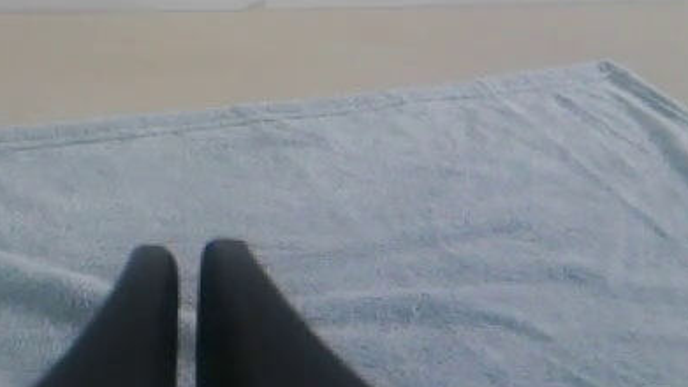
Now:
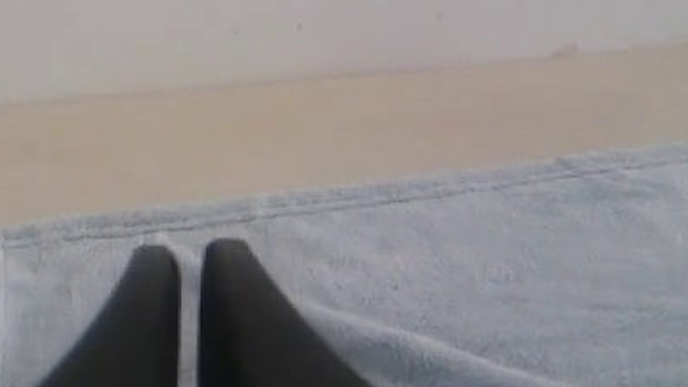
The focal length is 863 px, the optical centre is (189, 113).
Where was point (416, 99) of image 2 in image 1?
[113, 41]
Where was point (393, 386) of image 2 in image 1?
[52, 325]
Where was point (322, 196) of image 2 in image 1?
[8, 135]
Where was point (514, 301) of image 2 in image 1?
[176, 241]
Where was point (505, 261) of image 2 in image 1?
[174, 202]
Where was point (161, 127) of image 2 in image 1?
out of view
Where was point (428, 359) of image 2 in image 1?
[89, 299]
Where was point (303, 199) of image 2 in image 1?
out of view
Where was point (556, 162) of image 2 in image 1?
[231, 110]
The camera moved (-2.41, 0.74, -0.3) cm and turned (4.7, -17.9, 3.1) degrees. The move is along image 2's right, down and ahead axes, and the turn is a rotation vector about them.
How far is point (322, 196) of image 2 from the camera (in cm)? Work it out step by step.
In image 1: (8, 135)
Lens distortion: small
Corrected for the turn = (8, 135) rotated by (-4.7, 17.9, -3.1) degrees = (284, 208)
Shift in x = 284 - 322 = -38 px
Pixels from centre = 284 - 189 = 95 px
Depth = (focal length · move right - pixels from centre · move ahead) / shift = (863 · (-2.41) - 95 · (-0.3)) / (-38) = (-2079.83 - (-28.5)) / (-38) = -2051.33 / (-38) = 54.0 cm
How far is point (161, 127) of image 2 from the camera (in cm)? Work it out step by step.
In image 1: out of view, so can't triangulate
Depth ≈ 64.6 cm
